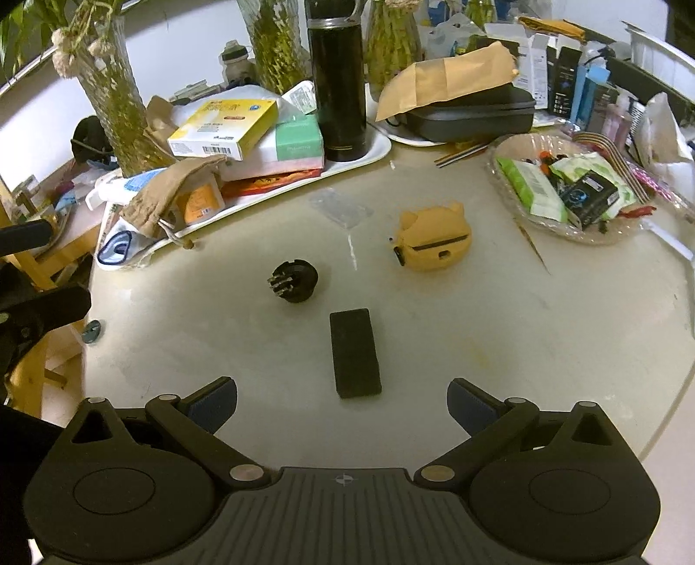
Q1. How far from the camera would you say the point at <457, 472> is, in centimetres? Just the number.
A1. 5.7

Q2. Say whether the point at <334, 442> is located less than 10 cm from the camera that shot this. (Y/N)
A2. N

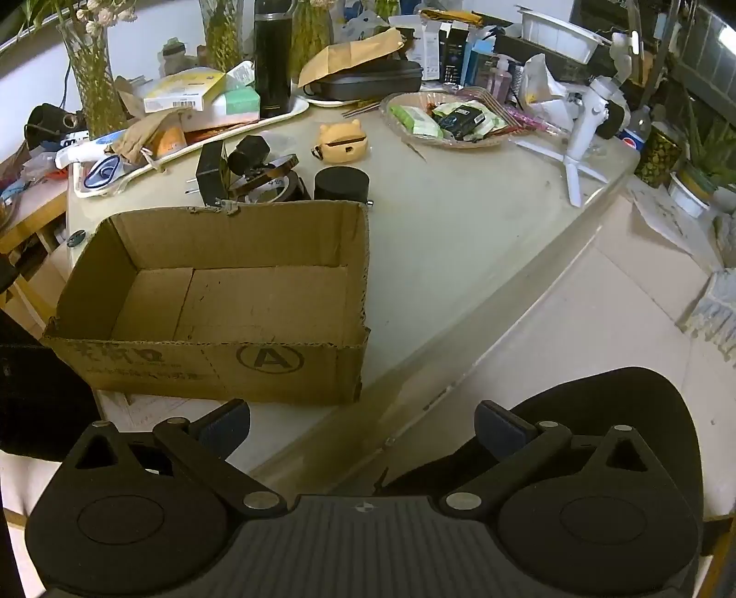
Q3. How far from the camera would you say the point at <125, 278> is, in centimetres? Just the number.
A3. 27.0

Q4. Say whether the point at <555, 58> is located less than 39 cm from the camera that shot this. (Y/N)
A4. N

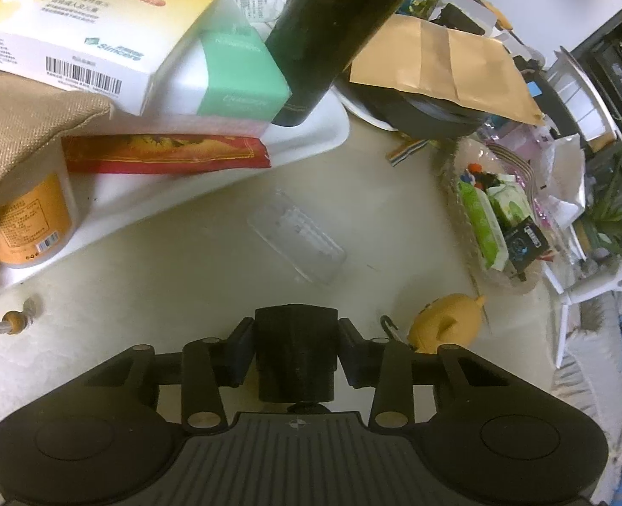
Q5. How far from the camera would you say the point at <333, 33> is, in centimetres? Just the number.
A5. 17.4

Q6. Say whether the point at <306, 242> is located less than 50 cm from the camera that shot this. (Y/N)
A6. Y

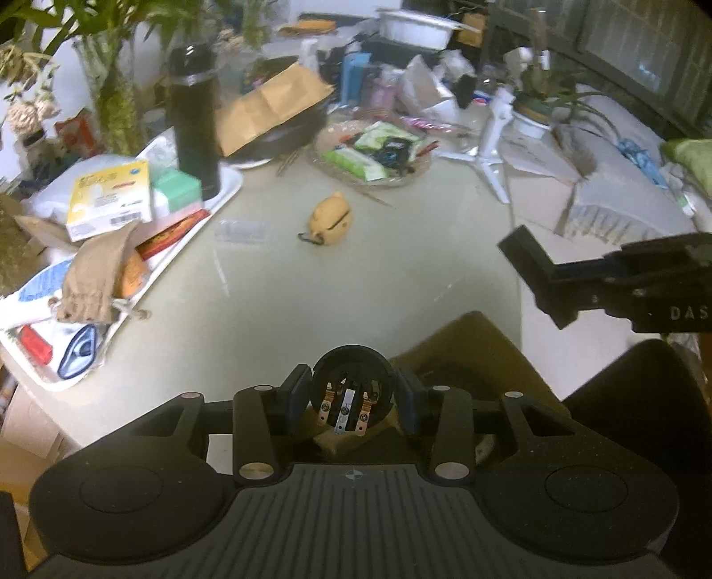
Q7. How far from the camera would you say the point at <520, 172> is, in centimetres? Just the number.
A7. 115.8

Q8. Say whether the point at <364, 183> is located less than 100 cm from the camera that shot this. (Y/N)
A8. Y

